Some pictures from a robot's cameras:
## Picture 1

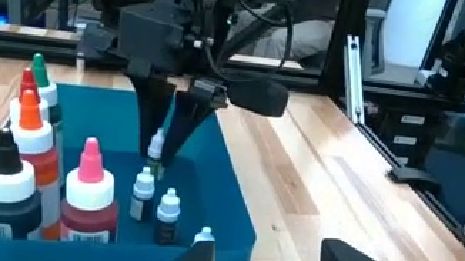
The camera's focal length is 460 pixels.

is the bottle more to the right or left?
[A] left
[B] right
A
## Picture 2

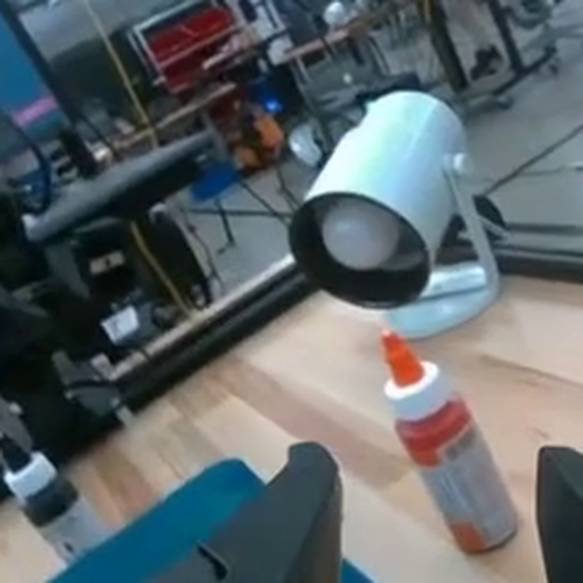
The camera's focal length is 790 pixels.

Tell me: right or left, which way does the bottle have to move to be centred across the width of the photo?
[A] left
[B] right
A
